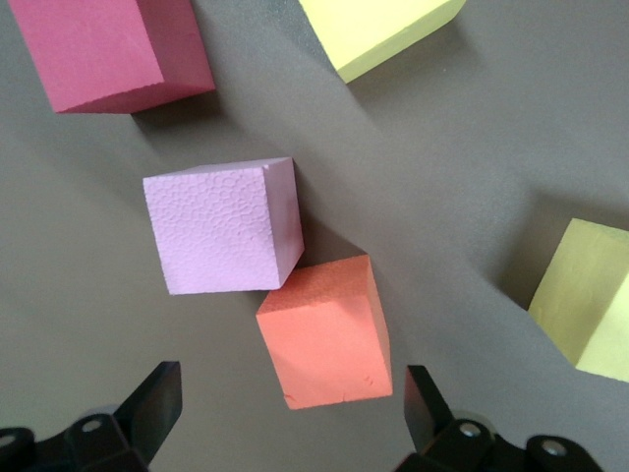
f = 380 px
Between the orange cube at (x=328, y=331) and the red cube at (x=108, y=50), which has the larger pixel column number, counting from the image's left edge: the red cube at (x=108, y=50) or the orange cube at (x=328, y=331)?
the orange cube

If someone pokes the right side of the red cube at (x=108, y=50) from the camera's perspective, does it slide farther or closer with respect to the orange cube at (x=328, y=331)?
farther

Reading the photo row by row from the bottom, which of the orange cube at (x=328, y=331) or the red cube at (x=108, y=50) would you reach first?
the orange cube

